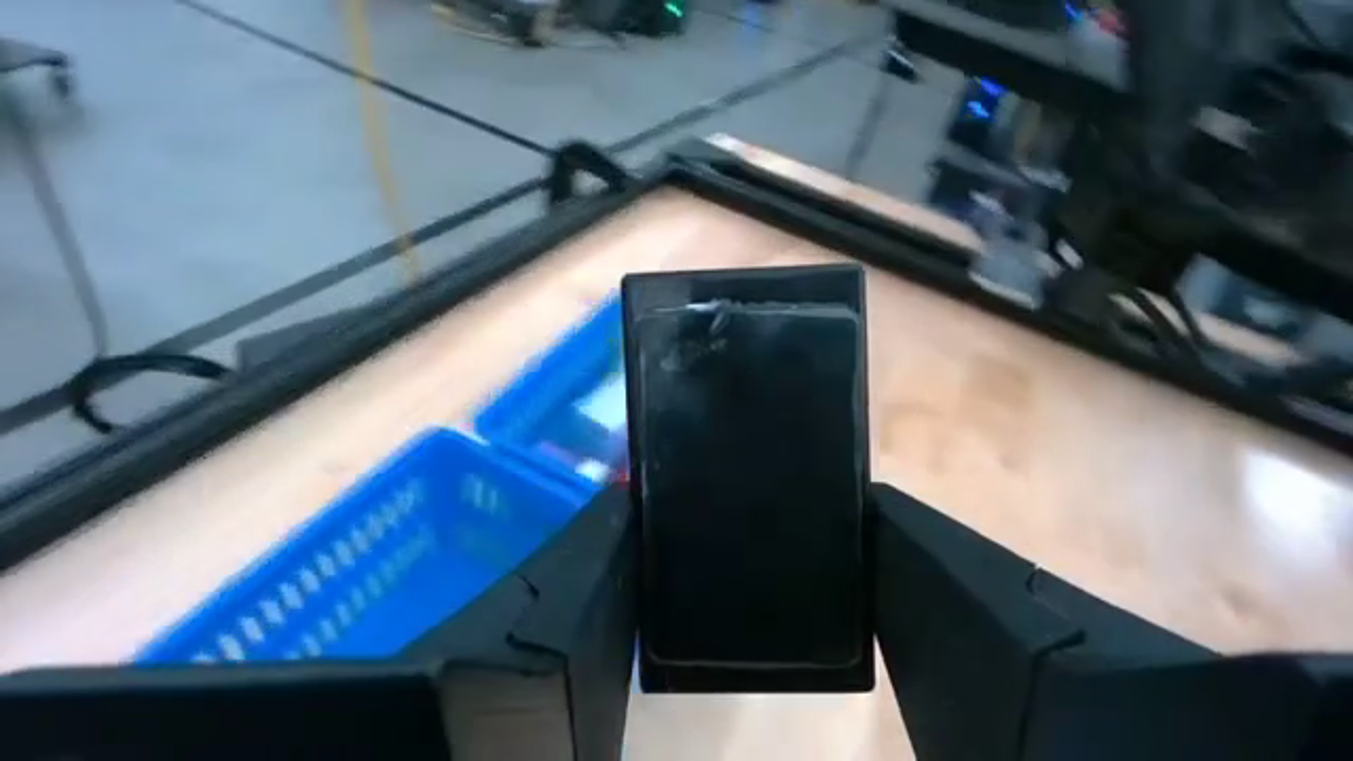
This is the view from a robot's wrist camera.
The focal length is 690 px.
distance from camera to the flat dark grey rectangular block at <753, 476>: 9.6 cm
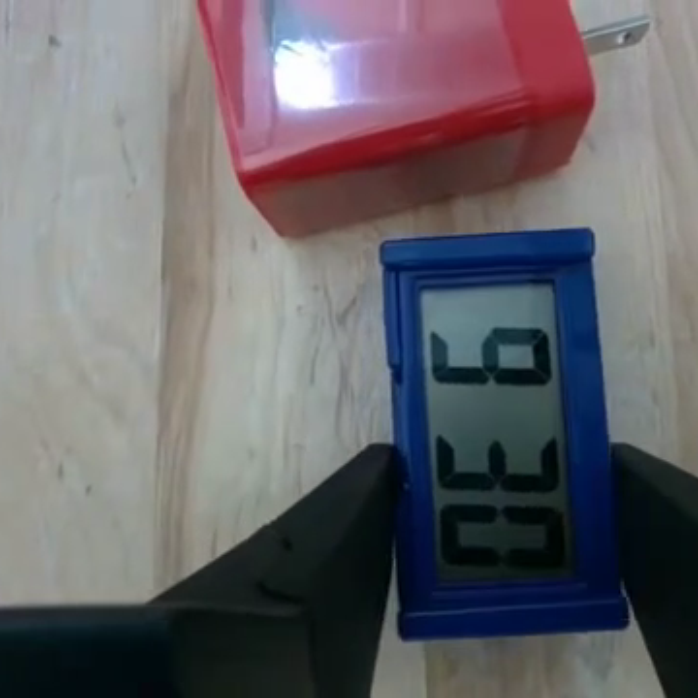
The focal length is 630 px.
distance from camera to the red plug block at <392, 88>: 9.8 cm
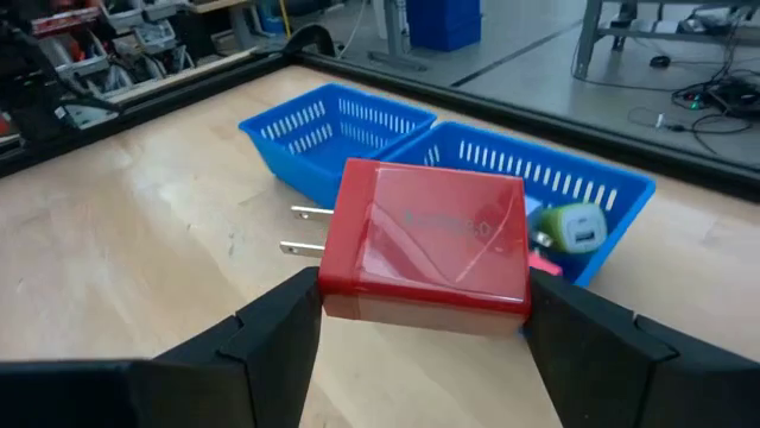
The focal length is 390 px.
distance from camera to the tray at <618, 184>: 23.0 cm
